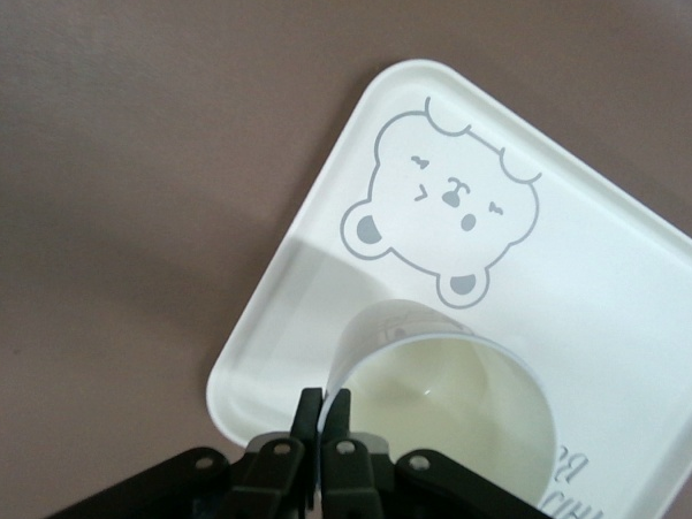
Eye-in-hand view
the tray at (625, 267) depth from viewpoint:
25.8 cm
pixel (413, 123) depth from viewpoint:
22.6 cm
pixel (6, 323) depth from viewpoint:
21.9 cm
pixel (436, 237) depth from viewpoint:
23.9 cm
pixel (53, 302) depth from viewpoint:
22.0 cm
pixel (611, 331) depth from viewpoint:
26.4 cm
